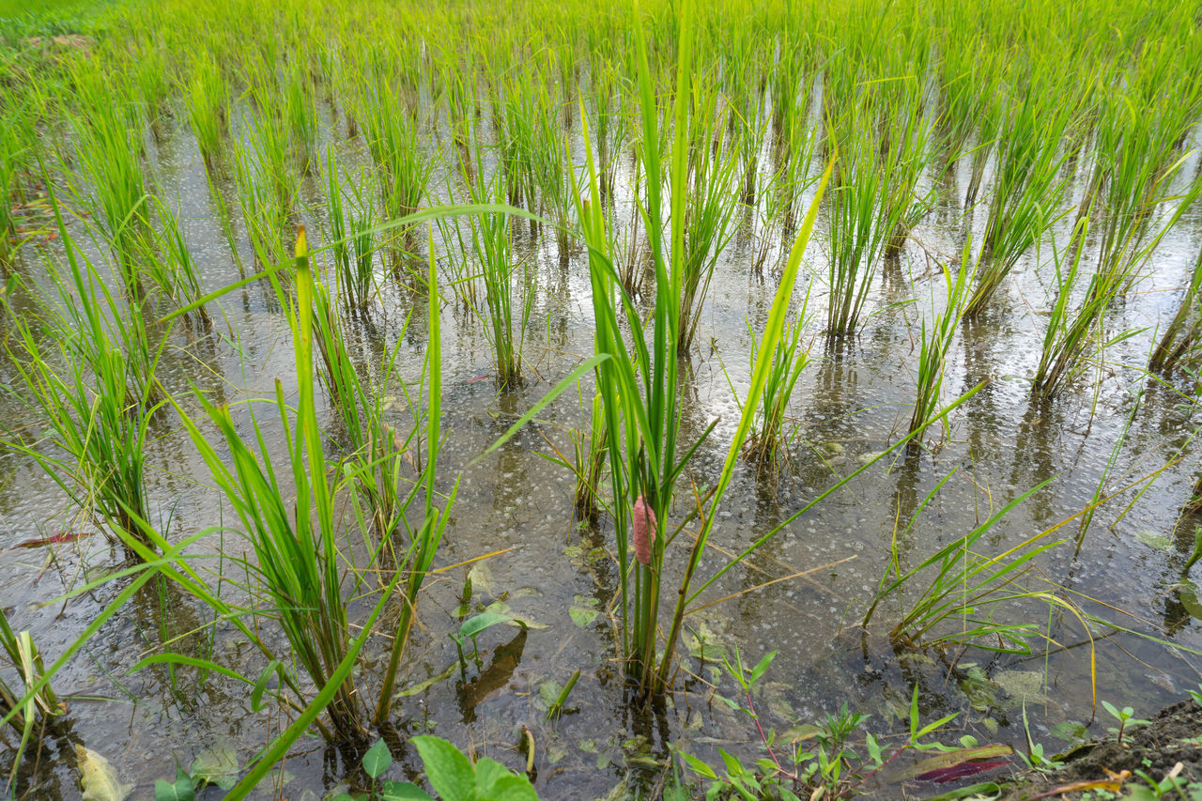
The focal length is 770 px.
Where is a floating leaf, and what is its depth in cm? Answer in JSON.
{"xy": [954, 763], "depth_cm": 61.8}
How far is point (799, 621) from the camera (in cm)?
79.2
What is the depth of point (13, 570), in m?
0.847
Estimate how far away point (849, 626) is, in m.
0.781
